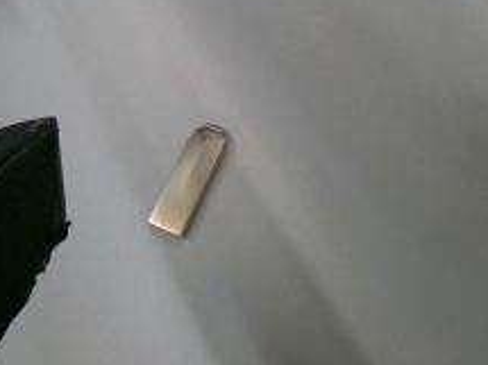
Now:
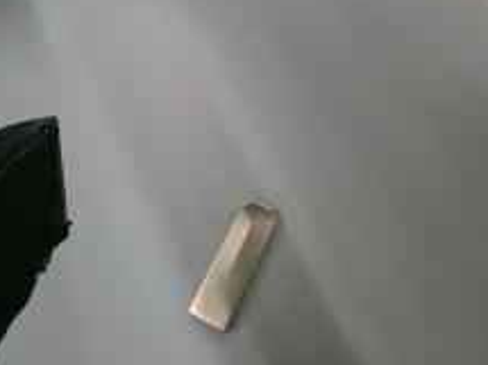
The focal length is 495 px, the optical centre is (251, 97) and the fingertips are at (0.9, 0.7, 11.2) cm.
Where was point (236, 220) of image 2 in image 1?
[189, 142]
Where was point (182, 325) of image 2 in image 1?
[142, 235]
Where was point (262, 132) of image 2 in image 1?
[213, 67]
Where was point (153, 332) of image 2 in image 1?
[115, 242]
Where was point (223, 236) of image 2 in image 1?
[178, 157]
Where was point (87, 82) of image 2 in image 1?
[56, 39]
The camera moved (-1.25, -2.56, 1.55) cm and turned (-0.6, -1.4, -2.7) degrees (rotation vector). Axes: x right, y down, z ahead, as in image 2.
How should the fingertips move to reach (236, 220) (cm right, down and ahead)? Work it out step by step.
Same point in image 1: (189, 142)
Lens distortion: small
Corrected for the turn = (189, 142) rotated by (0.6, 1.4, 2.7) degrees = (199, 134)
Parallax in y = 134 - 220 = -86 px
Pixels from centre = 134 - 97 = 37 px
Depth = (focal length × move down - pixels from centre × move ahead) / parallax = (495 × (-2.56) - 37 × 1.55) / (-86) = (-1267.2 - 57.35) / (-86) = -1324.55 / (-86) = 15.4 cm
Right of the camera = (x - centre x) × depth / focal length = (236 - 251) × 15.4 / 495 = -0.5 cm
Down from the camera = (y - centre y) × depth / focal length = (220 - 97) × 15.4 / 495 = 3.8 cm
Offset = (right, down, depth) - fingertips = (-0.5, 3.8, 15.4) - (0.9, 0.7, 11.2) = (-1.4, 3.1, 4.2) cm
Between the fingers? no
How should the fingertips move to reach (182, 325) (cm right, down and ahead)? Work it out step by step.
Same point in image 1: (142, 235)
Lens distortion: small
Corrected for the turn = (142, 235) rotated by (0.6, 1.4, 2.7) degrees = (149, 224)
Parallax in y = 224 - 325 = -101 px
Pixels from centre = 224 - 97 = 127 px
Depth = (focal length × move down - pixels from centre × move ahead) / parallax = (495 × (-2.56) - 127 × 1.55) / (-101) = (-1267.2 - 196.85) / (-101) = -1464.05 / (-101) = 14.5 cm
Right of the camera = (x - centre x) × depth / focal length = (182 - 251) × 14.5 / 495 = -2.0 cm
Down from the camera = (y - centre y) × depth / focal length = (325 - 97) × 14.5 / 495 = 6.7 cm
Offset = (right, down, depth) - fingertips = (-2.0, 6.7, 14.5) - (0.9, 0.7, 11.2) = (-2.9, 6.0, 3.3) cm
Between the fingers? no
